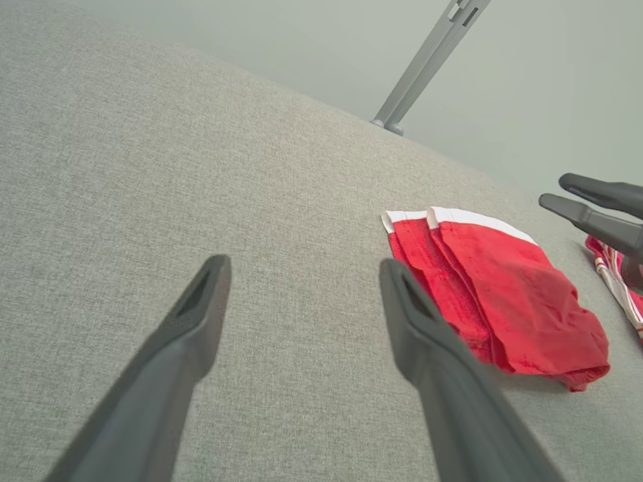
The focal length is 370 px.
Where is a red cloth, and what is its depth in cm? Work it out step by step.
Location: (506, 298)
Edges: (433, 208), (580, 390)
Size in pixels = √((580 − 433)² + (390 − 208)²) = 234 px
Actual size ≈ 19.4 cm
Depth = focal length × actual size ÷ size in pixels = 370 × 19.4 ÷ 234 = 30.7 cm
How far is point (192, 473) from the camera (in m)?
0.179
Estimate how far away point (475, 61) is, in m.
0.688
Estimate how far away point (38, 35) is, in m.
0.315
